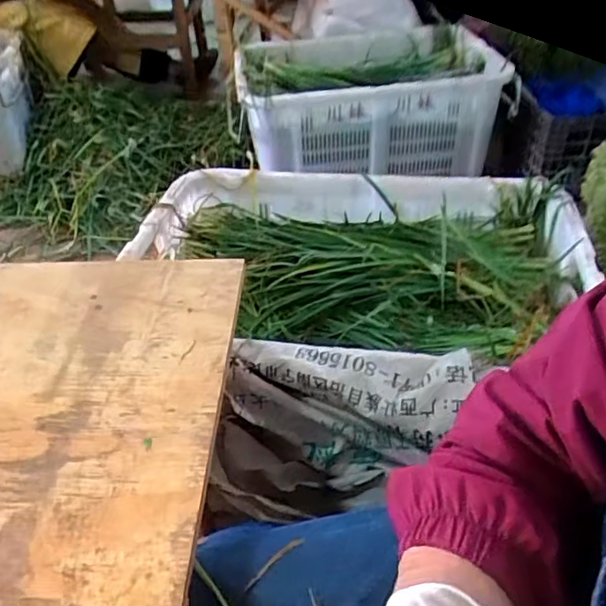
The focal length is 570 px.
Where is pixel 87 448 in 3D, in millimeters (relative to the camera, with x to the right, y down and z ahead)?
(-154, 104, 405)

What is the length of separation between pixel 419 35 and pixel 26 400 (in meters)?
1.344

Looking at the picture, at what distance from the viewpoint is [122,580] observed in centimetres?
33.1

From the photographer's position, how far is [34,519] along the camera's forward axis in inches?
14.36

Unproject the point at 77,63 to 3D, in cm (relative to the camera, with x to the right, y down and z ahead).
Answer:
(-70.3, -74.7, 176.8)

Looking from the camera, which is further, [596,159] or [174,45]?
[174,45]

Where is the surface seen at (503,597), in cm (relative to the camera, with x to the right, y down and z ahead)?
(9.1, 13.5, 25.9)

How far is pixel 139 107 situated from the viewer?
1.724 meters

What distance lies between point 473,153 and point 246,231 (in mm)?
681

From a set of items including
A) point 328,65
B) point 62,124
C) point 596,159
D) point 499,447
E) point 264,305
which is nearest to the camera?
point 499,447

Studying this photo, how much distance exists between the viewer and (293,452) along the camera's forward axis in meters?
0.802

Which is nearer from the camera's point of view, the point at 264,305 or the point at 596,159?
the point at 264,305

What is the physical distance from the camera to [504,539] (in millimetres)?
270

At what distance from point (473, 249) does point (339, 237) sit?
0.714 ft

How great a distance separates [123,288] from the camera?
0.543m

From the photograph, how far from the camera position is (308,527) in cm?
48.1

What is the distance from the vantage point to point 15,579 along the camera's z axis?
33.5 cm

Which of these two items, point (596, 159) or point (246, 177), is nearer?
point (246, 177)

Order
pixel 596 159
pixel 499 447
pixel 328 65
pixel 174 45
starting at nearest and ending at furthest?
1. pixel 499 447
2. pixel 596 159
3. pixel 328 65
4. pixel 174 45

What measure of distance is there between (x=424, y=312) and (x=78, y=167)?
116.0 centimetres

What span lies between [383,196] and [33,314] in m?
0.590

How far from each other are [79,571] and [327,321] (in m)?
0.556

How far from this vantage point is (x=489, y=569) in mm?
265
